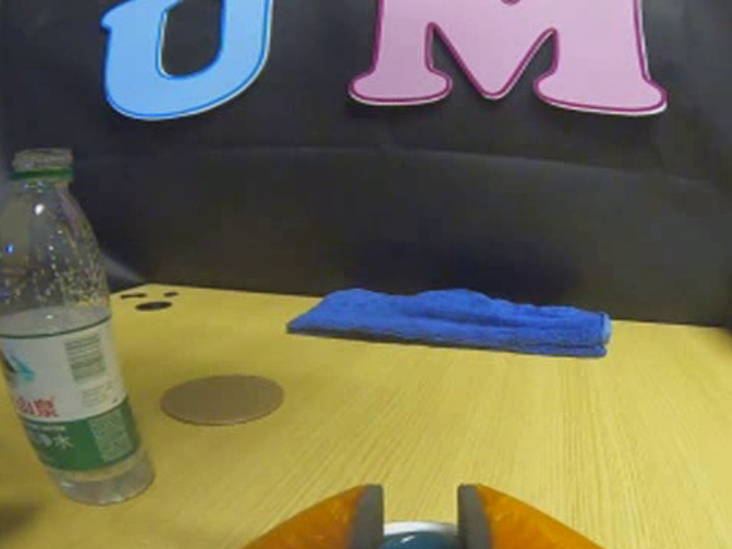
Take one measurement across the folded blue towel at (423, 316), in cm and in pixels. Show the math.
True size ≈ 37.3 cm
Endpoints: (310, 307), (612, 331)
Size in pixels = √((612 − 310)² + (331 − 307)²) = 303 px
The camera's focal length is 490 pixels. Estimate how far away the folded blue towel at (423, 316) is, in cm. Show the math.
Depth = focal length × true size ÷ size in pixels = 490 × 37.3 ÷ 303 = 60.3 cm
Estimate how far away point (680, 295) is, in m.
0.60
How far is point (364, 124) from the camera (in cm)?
58.6
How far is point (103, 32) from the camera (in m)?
0.58
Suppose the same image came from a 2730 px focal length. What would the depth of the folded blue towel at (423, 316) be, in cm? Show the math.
Depth = focal length × true size ÷ size in pixels = 2730 × 37.3 ÷ 303 = 336.1 cm
